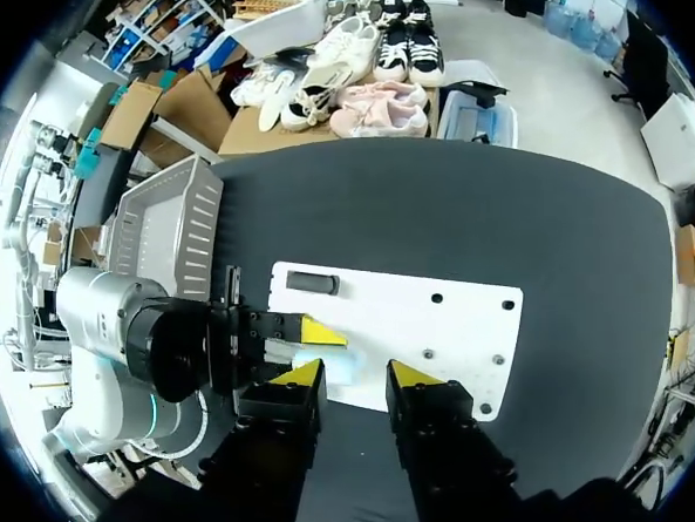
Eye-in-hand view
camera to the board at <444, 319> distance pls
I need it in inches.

9.4

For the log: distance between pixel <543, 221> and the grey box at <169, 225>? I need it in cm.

63.1

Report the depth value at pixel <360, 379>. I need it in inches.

10.1

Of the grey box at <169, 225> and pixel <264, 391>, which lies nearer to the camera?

pixel <264, 391>

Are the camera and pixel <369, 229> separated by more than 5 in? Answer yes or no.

Yes

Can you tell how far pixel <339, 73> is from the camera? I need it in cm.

55.6

